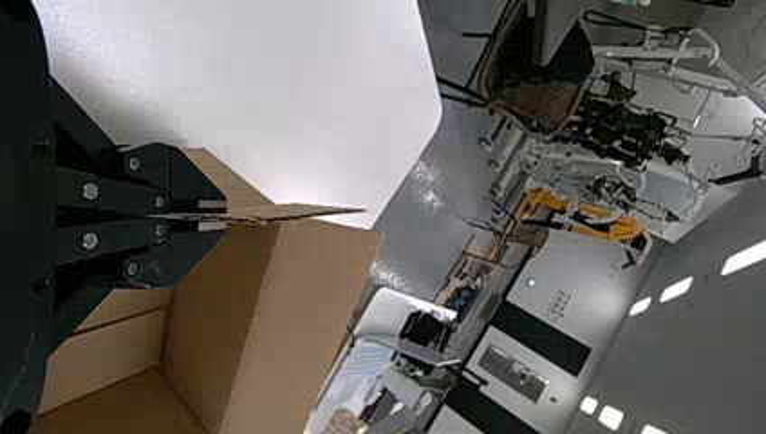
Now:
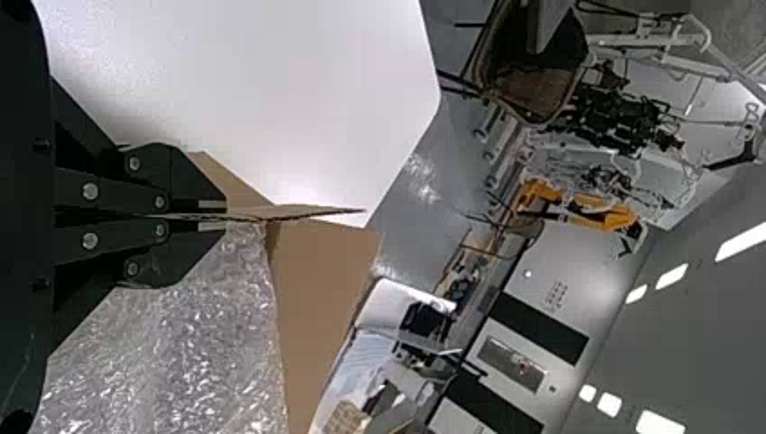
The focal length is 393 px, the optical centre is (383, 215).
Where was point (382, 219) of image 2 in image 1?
[385, 223]
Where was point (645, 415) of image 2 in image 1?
[647, 429]
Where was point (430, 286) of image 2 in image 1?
[432, 293]
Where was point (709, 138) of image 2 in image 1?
[715, 152]
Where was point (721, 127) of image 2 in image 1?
[728, 141]
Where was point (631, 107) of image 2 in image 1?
[637, 120]
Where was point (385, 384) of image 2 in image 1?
[383, 392]
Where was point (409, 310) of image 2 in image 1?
[408, 318]
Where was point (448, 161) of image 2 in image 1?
[453, 169]
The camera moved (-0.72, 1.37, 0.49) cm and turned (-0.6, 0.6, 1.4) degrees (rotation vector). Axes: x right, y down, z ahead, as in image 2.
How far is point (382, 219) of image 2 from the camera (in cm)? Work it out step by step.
Match in image 1: (385, 223)
Lens distortion: small
Without the rotation = (385, 223) rotated by (0.6, -0.6, -1.4) degrees = (381, 219)
Shift in x = 381 − 382 = -1 px, too small to triangulate
Depth ≈ 267.8 cm
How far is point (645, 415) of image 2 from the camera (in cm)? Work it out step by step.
Match in image 1: (647, 429)
Lens distortion: small
Without the rotation = (647, 429) rotated by (0.6, -0.6, -1.4) degrees = (645, 416)
Shift in y = 416 − 415 = 1 px, too small to triangulate
Depth ≈ 450.3 cm
